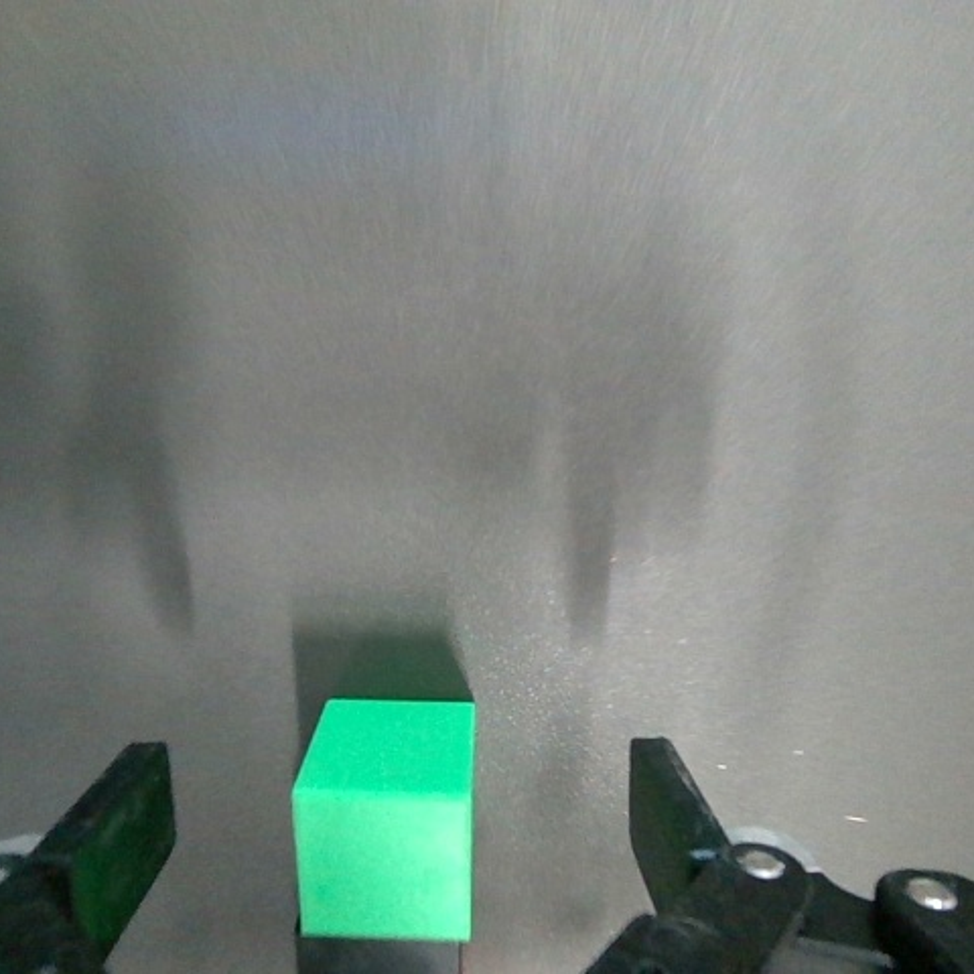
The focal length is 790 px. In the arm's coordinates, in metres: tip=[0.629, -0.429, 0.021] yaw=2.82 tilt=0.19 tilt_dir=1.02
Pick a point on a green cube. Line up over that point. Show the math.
Green cube: pixel (386, 816)
Where the gripper would land: (403, 793)
Offset right in the picture ≈ -0.002 m
Offset up in the picture ≈ 0.005 m, after correcting for the viewing angle (in raw pixels, the point is below the landing spot)
Picture right, in the arm's axes = (cos(yaw), sin(yaw)) = (cos(2.82), sin(2.82)) = (-0.949, 0.316)
Picture up, in the arm's axes = (-sin(yaw), cos(yaw)) = (-0.316, -0.949)
Move = offset right × picture right + offset up × picture up = -0.002 × (-0.949, 0.316) + 0.005 × (-0.316, -0.949) = (0.000, -0.005) m
New position = tip + move = (0.629, -0.429) + (0.000, -0.005) = (0.629, -0.434) m
Length of the move = √(0.000² + (-0.005)²) = 0.005 m
Lined up already (within 0.02 m)? 0.005 < 0.02, so yes
